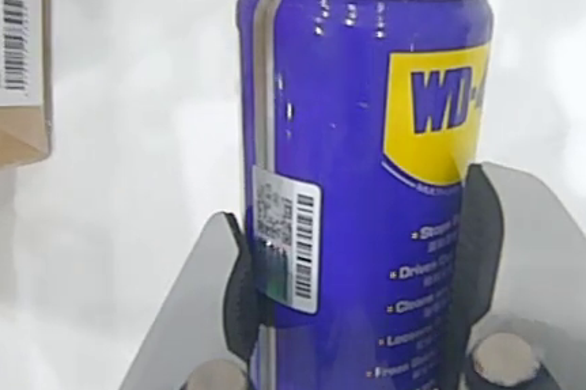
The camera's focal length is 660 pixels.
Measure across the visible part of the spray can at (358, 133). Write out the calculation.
Real span: about 3.8 cm
Edges: (243, 130), (477, 137)
Span in the image = sqrt((477 - 243)^2 + (137 - 130)^2) = 234 px
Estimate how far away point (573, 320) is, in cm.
9.5
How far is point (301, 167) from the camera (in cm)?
10.2
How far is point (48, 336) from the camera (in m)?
0.29
